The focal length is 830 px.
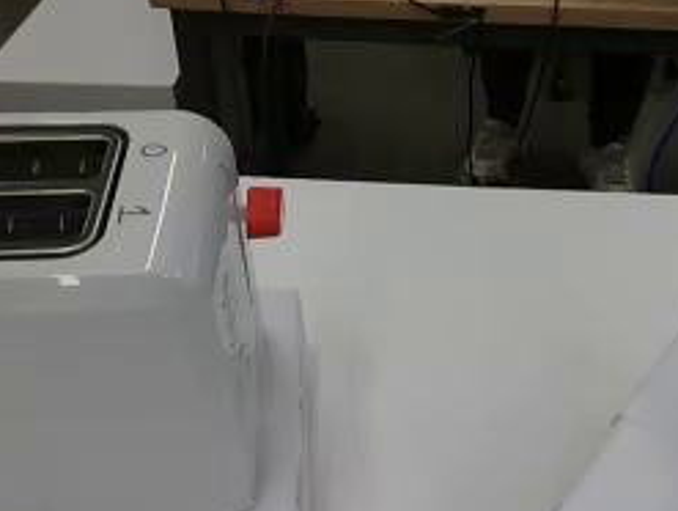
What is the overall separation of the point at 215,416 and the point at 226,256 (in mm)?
80

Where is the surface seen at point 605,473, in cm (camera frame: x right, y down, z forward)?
(13.5, 11.1, 43.3)

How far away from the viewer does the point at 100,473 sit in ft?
1.424

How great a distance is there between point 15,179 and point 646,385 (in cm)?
35.7

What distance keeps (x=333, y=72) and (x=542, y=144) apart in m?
0.619

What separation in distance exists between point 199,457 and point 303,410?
12.5 centimetres

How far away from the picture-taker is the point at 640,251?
70.8cm

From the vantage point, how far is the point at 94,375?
38.9 cm

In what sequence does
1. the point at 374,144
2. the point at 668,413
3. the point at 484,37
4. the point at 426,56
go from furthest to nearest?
the point at 426,56 → the point at 374,144 → the point at 484,37 → the point at 668,413

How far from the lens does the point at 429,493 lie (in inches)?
21.26

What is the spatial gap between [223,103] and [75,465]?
92.6 centimetres

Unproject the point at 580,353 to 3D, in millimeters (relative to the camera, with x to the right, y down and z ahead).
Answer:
(178, 72, 626)

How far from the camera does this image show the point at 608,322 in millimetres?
649

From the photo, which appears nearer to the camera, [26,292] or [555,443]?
[26,292]

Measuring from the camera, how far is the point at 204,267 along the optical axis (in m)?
0.375

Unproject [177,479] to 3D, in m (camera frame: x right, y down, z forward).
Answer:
(-0.086, 0.119, 0.439)

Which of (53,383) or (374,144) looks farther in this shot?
(374,144)

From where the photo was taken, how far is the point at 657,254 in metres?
0.704

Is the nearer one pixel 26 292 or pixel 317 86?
pixel 26 292

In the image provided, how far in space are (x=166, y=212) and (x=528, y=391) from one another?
326mm

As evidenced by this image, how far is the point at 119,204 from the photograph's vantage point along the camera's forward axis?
0.390 m

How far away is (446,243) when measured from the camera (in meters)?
0.720

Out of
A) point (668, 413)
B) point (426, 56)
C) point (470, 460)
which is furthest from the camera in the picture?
point (426, 56)
